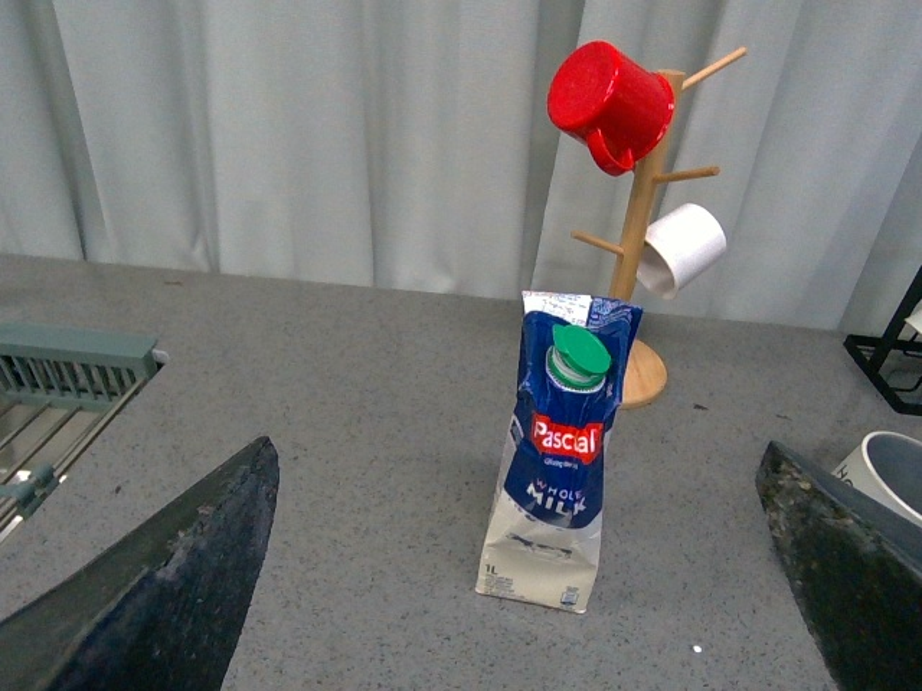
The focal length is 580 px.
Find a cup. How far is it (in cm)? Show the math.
Pixel: (607, 101)
Edge pixels: (566, 59), (654, 144)
Apparent size = sqrt((654 - 566)^2 + (144 - 59)^2) = 122 px
Actual size: about 9.0 cm
Distance from the camera = focal length * actual size / apparent size = 580 * 9.0 / 122 = 42.8 cm
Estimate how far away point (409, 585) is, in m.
0.385
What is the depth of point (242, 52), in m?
0.593
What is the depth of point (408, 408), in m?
0.539
